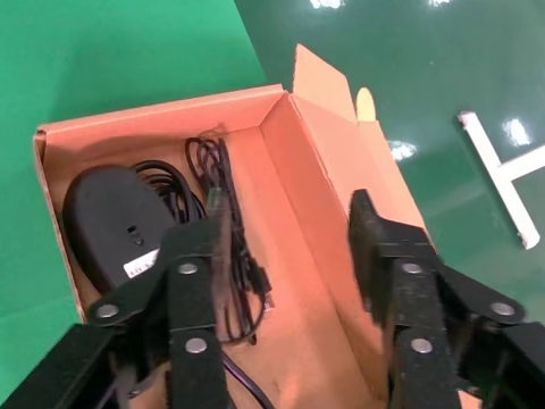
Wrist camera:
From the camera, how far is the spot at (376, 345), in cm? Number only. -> 35.1
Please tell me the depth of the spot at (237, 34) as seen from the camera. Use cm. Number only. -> 43.7
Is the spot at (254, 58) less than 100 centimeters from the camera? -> yep
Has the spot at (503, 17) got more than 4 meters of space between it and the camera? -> nope
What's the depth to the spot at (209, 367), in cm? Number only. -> 8.7
